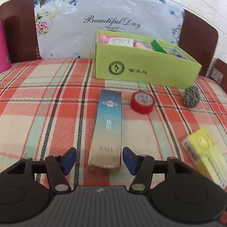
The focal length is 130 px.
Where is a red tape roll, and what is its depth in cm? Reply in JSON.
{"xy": [142, 102], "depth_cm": 22.6}
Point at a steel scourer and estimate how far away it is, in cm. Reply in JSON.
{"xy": [191, 97], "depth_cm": 24.6}
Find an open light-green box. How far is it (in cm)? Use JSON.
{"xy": [143, 70], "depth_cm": 27.3}
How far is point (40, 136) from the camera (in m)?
0.187
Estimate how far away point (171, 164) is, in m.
0.082
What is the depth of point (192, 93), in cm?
24.8
